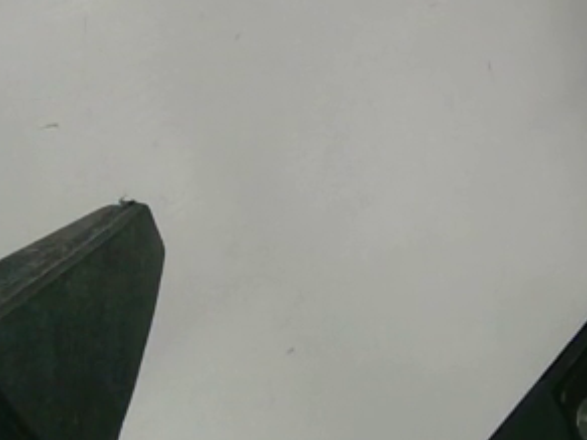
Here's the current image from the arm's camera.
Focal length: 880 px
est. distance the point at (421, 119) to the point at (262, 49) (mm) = 125
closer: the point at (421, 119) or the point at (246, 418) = point at (246, 418)
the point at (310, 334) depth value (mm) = 476
